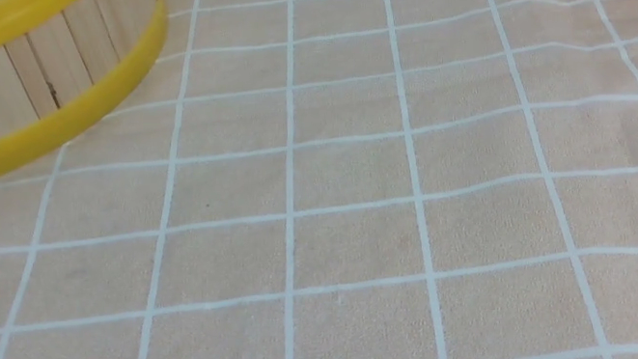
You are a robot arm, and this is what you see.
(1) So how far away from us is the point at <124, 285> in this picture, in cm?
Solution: 31
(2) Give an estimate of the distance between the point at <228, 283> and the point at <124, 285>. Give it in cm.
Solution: 4
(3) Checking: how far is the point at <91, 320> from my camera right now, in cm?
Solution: 30
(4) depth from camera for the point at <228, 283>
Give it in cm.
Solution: 30
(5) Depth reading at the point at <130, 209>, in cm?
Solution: 34
